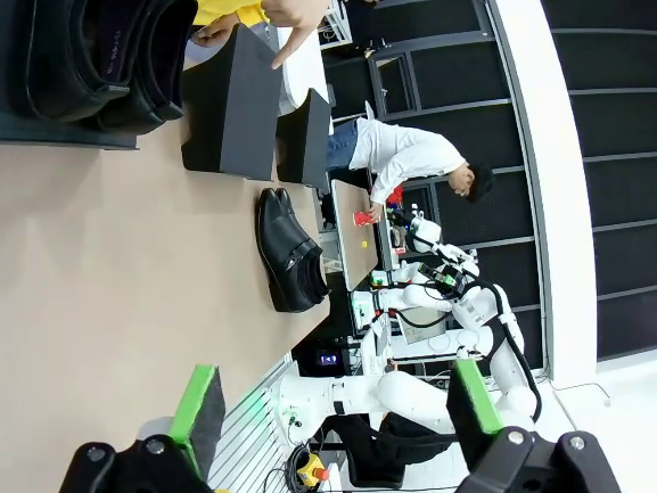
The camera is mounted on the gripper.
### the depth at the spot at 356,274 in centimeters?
It's 240.2 centimeters away.

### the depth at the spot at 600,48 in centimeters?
It's 367.3 centimeters away.

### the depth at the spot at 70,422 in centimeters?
It's 32.5 centimeters away.

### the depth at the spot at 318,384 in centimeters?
It's 113.0 centimeters away.

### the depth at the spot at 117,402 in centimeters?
It's 39.9 centimeters away.

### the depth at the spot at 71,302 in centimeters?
It's 36.2 centimeters away.

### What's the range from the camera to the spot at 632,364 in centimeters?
Around 382.2 centimeters.

